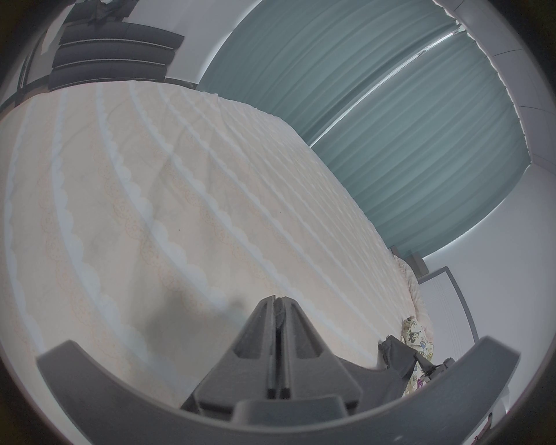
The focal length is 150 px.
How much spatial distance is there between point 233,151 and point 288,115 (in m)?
1.336

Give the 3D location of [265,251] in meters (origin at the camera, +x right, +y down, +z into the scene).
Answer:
(-0.016, 0.040, 0.209)

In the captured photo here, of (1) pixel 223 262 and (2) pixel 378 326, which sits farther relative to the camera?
(2) pixel 378 326

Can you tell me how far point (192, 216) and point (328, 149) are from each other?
1.428 metres

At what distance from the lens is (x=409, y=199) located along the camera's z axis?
3.865ft

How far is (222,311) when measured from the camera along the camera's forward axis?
12.7 centimetres

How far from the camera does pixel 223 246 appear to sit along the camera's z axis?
0.168m

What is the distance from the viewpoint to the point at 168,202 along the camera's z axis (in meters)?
0.146

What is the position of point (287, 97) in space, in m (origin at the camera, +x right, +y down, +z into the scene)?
(0.095, -1.205, 1.188)

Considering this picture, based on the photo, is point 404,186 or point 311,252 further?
point 404,186

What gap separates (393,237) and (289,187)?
166.0cm

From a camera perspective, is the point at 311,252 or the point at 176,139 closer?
the point at 176,139

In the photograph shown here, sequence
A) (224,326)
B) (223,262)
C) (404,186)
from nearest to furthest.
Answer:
(224,326) < (223,262) < (404,186)

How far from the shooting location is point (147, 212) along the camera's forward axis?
123mm

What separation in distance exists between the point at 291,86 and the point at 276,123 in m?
0.856

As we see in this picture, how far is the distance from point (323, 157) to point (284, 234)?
4.325ft

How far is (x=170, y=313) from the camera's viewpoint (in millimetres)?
96

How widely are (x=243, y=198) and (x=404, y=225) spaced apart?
1770mm

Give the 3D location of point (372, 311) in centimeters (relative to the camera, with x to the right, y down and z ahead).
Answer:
(26.2, 24.5, 33.3)

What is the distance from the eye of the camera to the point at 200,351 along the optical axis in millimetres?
94

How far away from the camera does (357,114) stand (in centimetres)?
104.5

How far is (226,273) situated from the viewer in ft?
0.498

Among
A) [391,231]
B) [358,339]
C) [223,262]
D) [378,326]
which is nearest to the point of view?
[223,262]
